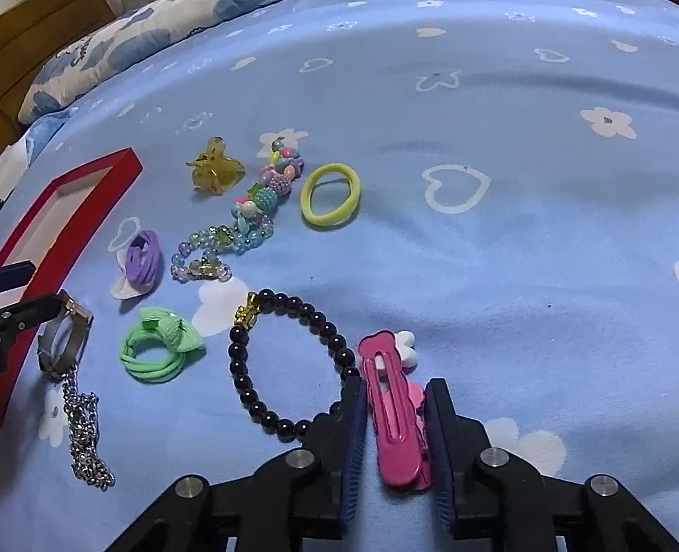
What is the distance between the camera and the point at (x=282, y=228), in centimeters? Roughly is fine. 20cm.
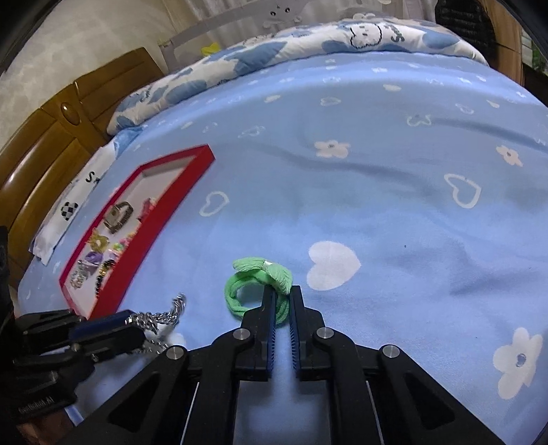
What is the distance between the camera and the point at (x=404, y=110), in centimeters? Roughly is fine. 24cm.
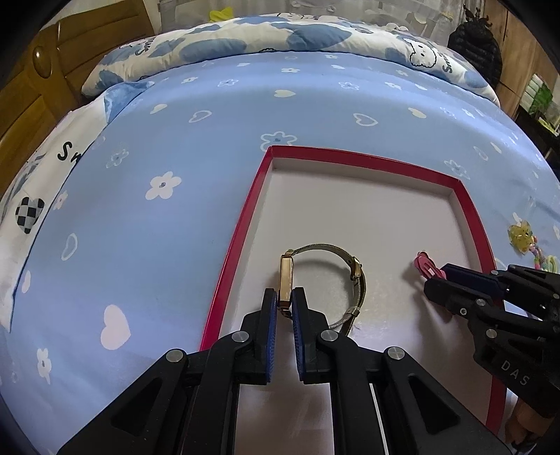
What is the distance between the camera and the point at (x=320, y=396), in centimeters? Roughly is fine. 11cm.
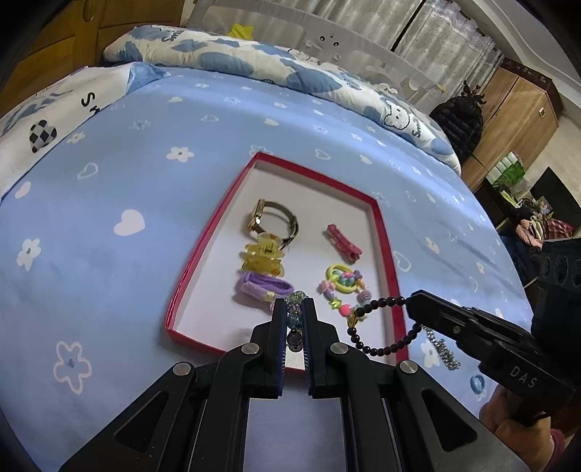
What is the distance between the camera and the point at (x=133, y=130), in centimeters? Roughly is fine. 28cm.
